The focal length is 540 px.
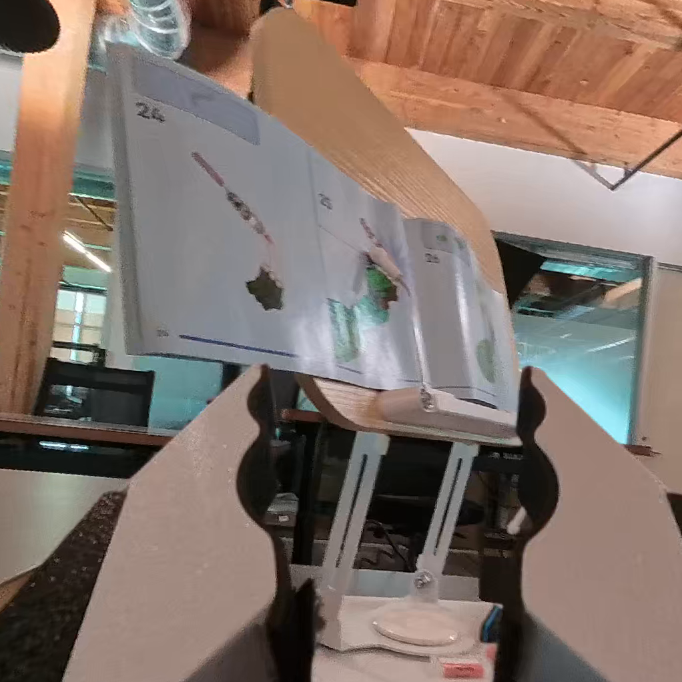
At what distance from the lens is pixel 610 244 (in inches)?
162.09

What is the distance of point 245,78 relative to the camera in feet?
13.512

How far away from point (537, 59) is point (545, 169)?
28.32 inches

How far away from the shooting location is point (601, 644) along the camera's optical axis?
2.29 inches

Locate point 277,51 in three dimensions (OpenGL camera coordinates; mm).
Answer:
(-28, 141, -305)

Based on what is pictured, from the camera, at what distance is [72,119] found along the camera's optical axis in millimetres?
2777

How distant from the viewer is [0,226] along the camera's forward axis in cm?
443.3

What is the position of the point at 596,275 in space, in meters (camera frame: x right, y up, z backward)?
(2.073, 0.462, -4.191)

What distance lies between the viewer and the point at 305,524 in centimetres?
187.5

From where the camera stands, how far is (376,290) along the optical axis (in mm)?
314

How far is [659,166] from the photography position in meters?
4.144

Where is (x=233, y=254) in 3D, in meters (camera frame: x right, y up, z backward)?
(-0.040, 0.031, -0.233)

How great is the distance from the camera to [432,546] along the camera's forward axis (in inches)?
16.96
